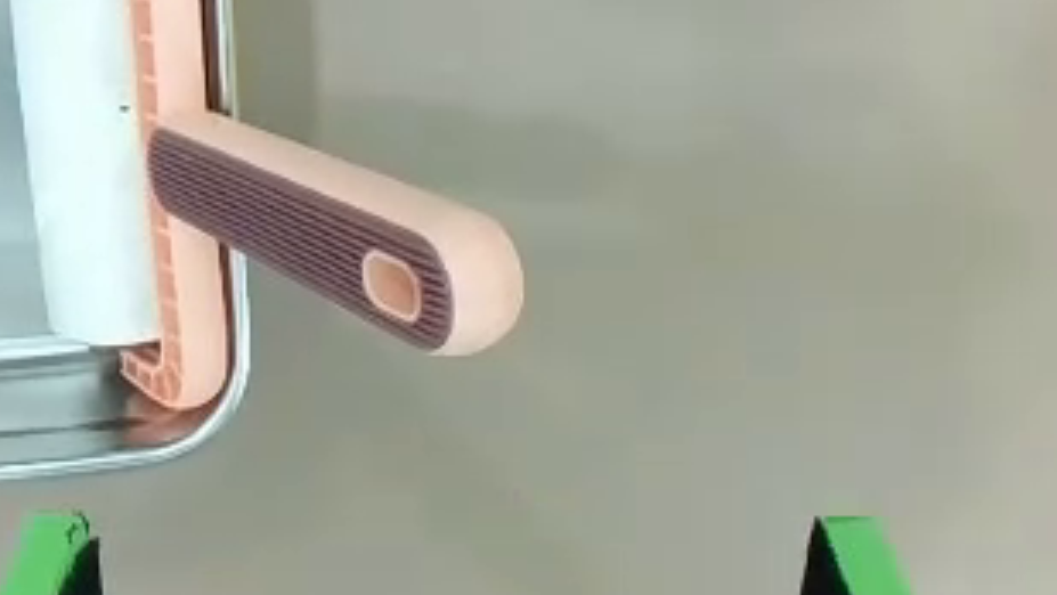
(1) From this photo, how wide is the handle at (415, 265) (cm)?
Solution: I'd put it at 2.4 cm.
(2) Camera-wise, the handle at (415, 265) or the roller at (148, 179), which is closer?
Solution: The closer one is the handle.
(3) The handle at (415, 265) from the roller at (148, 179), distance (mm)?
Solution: Just about 101 mm.
